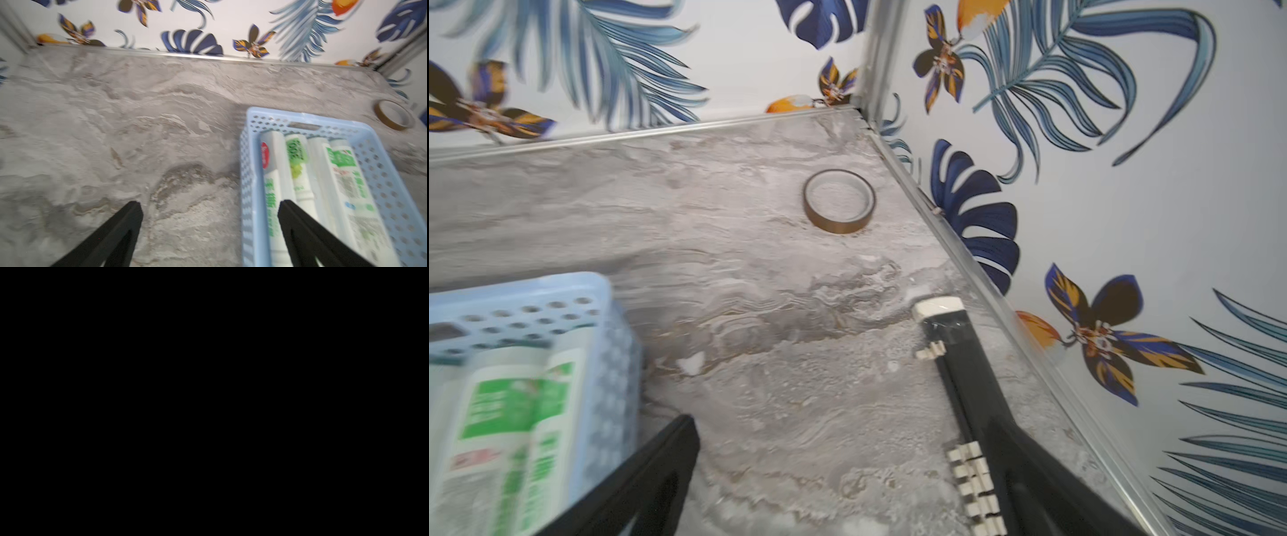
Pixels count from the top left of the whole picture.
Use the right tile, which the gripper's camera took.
How far is the basket located at <544, 297> laterally from where the fingertips are in centimeters? Reply in plain English.
Answer: 19.6 cm left to line up with the basket located at <544, 297>.
How much farther forward along the gripper's axis is the basket located at <544, 297> than the fingertips in centimeters? Tell me briefly.
Answer: Around 10.0 cm to go.
